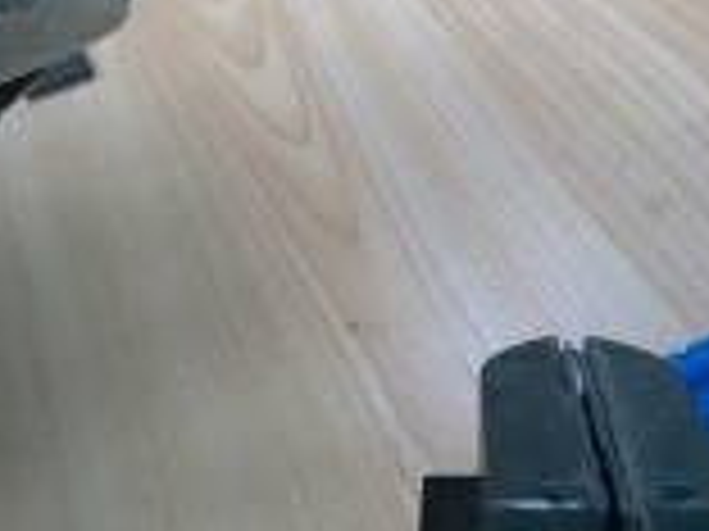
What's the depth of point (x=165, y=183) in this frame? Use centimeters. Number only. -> 27.8
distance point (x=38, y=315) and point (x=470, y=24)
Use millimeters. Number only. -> 149
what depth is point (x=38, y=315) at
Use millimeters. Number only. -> 254
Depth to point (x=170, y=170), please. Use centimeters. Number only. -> 28.1
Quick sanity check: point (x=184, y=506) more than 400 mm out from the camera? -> no
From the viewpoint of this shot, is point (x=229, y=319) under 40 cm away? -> yes
